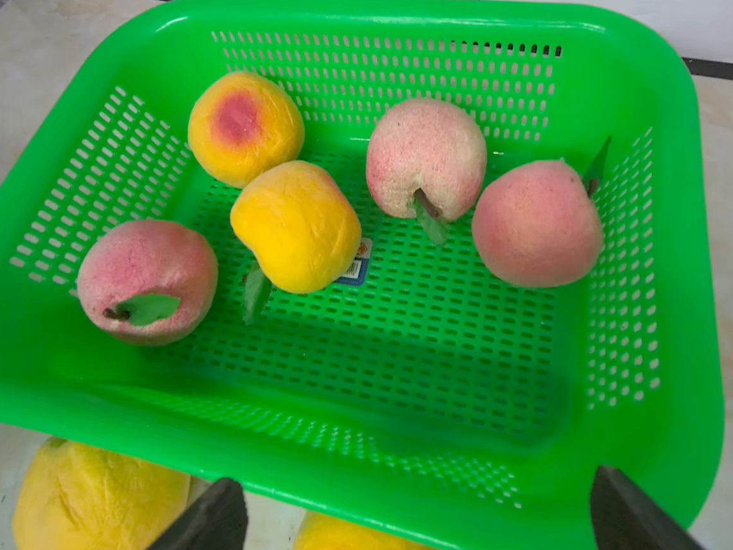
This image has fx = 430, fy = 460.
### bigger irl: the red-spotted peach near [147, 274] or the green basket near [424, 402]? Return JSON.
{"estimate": "green basket"}

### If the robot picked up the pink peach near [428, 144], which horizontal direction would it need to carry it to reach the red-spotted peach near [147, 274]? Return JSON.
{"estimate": "left"}

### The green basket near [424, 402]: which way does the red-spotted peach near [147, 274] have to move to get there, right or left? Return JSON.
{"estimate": "right"}

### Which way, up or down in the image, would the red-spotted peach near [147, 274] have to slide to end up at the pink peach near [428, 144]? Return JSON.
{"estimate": "up"}

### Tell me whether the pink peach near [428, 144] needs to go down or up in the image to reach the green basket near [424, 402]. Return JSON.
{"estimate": "down"}

